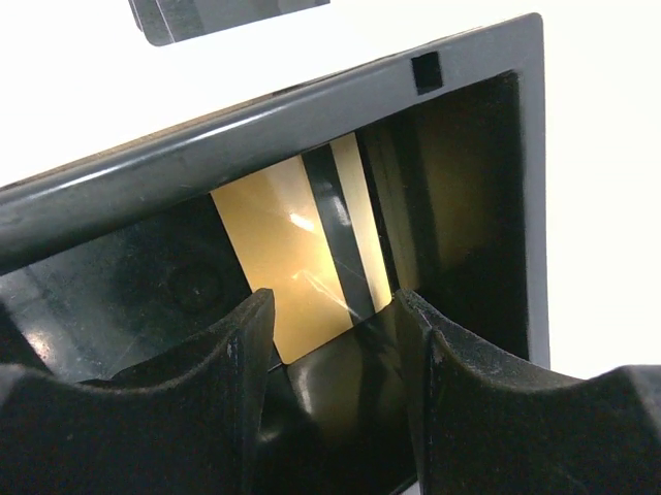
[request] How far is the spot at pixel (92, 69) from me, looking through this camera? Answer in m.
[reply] about 0.114m
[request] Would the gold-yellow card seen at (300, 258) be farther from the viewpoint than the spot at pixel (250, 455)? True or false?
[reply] true
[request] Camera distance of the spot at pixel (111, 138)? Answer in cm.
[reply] about 12.2cm
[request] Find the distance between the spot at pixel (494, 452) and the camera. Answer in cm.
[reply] about 6.0cm
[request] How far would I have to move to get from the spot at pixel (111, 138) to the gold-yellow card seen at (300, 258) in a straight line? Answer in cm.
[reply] about 7.7cm
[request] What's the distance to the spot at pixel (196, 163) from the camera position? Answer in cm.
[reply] about 6.3cm
